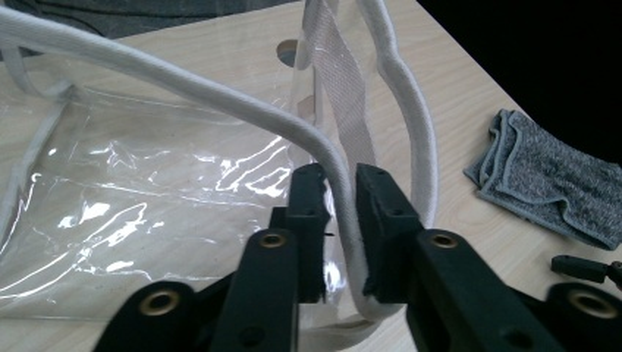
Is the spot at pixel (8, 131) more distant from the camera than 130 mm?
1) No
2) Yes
2
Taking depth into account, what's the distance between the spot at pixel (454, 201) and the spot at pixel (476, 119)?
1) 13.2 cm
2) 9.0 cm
1
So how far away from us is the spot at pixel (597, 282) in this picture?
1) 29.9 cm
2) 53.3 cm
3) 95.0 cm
1
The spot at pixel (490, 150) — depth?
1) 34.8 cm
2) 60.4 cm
1
